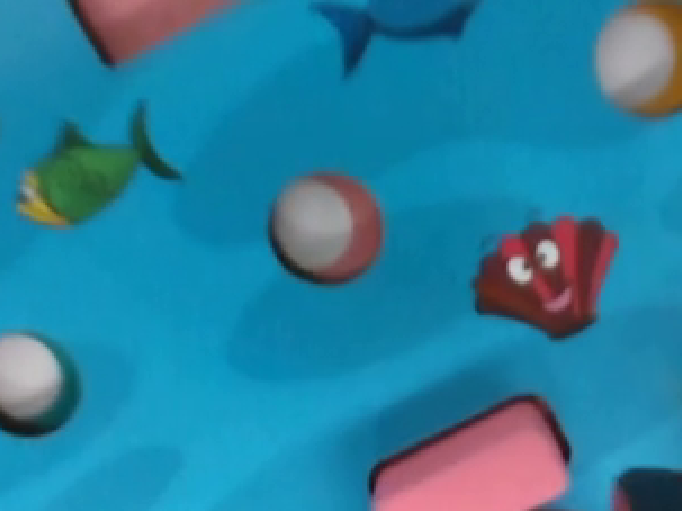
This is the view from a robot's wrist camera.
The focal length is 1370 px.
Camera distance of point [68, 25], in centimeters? 14.1 cm.
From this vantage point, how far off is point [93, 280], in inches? 5.8 in.
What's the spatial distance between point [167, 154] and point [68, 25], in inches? 0.7 in.
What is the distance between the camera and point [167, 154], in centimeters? 14.4 cm.
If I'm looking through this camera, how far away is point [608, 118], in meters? 0.139 m.
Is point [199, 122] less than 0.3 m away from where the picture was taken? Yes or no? Yes.
